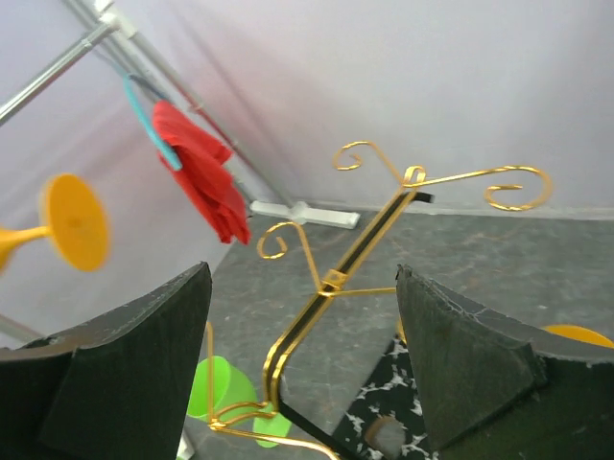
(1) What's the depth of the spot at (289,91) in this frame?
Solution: Around 66.4 centimetres
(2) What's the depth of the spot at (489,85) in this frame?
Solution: Around 48.0 centimetres
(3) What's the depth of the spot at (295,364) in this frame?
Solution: Around 66.1 centimetres
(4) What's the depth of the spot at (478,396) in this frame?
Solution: Around 7.8 centimetres
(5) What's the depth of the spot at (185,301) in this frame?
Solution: Around 11.5 centimetres
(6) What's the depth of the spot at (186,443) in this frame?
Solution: Around 65.4 centimetres
